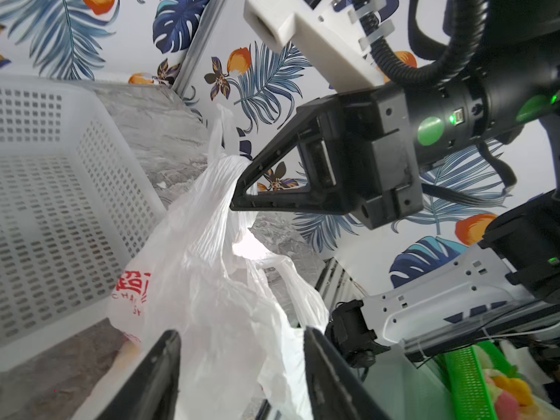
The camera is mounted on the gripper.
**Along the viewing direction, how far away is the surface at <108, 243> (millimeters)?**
Close to 364 mm.

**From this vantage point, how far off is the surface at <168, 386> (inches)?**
It's 3.2 in away.

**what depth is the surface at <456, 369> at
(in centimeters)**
Around 79.1 cm.

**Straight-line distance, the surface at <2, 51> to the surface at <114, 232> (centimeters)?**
40.9 cm

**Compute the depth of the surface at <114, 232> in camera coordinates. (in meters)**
Roughly 0.372 m.

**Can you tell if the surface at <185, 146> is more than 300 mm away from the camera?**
yes

